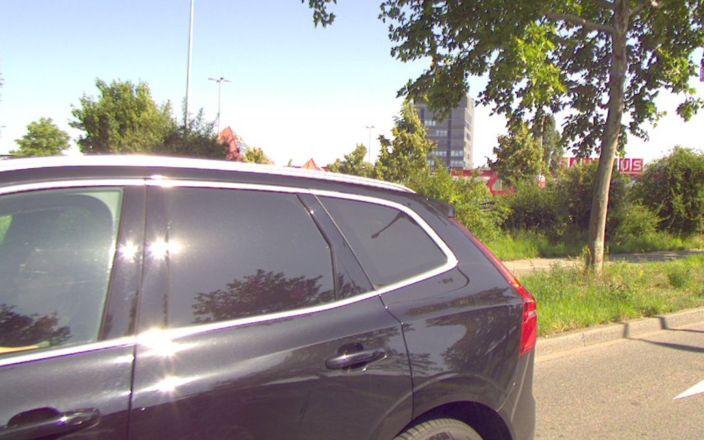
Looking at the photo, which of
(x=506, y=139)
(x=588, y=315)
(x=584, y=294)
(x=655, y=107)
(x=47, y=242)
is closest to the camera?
(x=47, y=242)

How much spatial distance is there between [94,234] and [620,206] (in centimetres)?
2718

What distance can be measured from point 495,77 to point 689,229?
2328cm

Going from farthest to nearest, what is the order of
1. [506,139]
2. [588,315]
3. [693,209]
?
1. [506,139]
2. [693,209]
3. [588,315]

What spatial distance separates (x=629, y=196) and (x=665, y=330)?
19.9m

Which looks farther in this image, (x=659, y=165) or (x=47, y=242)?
(x=659, y=165)

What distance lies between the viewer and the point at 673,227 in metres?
28.6

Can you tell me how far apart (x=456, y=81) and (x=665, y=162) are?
767 inches

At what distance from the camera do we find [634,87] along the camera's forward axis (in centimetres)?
1309

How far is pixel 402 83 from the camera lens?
30.6 feet

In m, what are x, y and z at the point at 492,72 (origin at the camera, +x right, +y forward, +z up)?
(1.82, 8.36, 1.85)

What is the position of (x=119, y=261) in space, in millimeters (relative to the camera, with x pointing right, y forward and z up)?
(-724, 2028, -125)

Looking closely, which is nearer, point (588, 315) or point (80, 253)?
point (80, 253)

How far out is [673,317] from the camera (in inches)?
345

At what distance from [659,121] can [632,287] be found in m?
3.77

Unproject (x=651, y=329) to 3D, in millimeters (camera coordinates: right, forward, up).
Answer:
(3869, 8328, -1358)

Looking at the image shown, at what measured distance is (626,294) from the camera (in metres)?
8.99

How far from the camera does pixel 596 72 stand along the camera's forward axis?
44.9ft

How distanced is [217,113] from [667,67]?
988cm

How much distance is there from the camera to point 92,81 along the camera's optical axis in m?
33.9

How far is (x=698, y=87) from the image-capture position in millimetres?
13346

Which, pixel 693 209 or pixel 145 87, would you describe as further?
pixel 145 87

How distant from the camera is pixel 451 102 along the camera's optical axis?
45.2 ft
